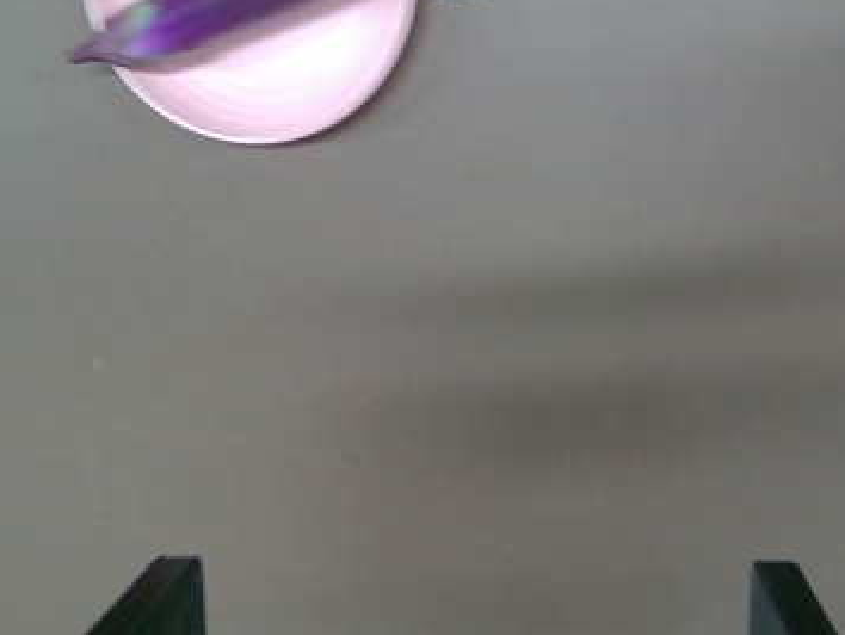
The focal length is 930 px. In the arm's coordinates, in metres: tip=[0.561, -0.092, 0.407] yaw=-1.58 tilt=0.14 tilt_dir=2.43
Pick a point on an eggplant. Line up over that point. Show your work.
Eggplant: pixel (175, 22)
Spot straight below the gripper: (586, 198)
Gap right in the picture ≈ -0.229 m
Gap up in the picture ≈ 0.109 m
Picture right, in the arm's axes = (cos(yaw), sin(yaw)) = (cos(-1.58), sin(-1.58)) = (-0.009, -1.000)
Picture up, in the arm's axes = (-sin(yaw), cos(yaw)) = (1.000, -0.009)
Move = gap right × picture right + gap up × picture up = -0.229 × (-0.009, -1.000) + 0.109 × (1.000, -0.009) = (0.111, 0.228) m
Target = tip + move = (0.561, -0.092) + (0.111, 0.228) = (0.672, 0.136) m
Distance to move = √(0.111² + 0.228²) = 0.254 m
Lined up before the move (within 0.02 m)? 0.254 ≥ 0.02, so no
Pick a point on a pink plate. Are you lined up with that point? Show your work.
Pink plate: pixel (311, 63)
Spot straight below the gripper: (586, 198)
Gap right in the picture ≈ -0.167 m
Gap up in the picture ≈ 0.084 m
Picture right, in the arm's axes = (cos(yaw), sin(yaw)) = (cos(-1.58), sin(-1.58)) = (-0.009, -1.000)
Picture up, in the arm's axes = (-sin(yaw), cos(yaw)) = (1.000, -0.009)
Move = gap right × picture right + gap up × picture up = -0.167 × (-0.009, -1.000) + 0.084 × (1.000, -0.009) = (0.086, 0.166) m
Target = tip + move = (0.561, -0.092) + (0.086, 0.166) = (0.647, 0.074) m
Distance to move = √(0.086² + 0.166²) = 0.187 m
Lined up (within 0.02 m)? 0.187 ≥ 0.02, so no
